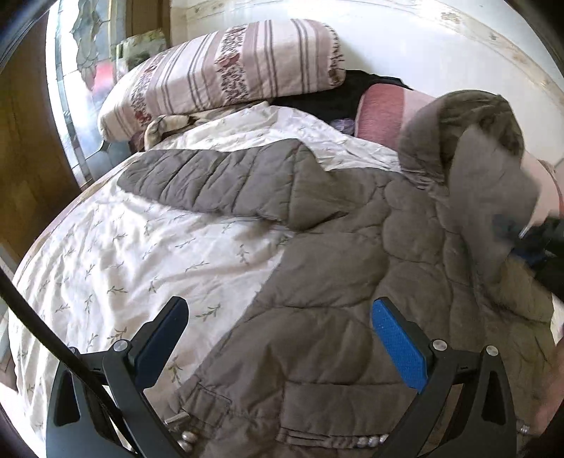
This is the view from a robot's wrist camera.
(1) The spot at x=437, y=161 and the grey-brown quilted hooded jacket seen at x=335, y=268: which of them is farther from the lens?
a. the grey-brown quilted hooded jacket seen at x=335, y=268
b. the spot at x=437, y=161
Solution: b
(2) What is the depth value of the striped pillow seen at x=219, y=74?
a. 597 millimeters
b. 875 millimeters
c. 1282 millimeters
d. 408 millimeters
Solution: d
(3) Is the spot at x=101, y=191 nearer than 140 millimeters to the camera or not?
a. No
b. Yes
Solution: a
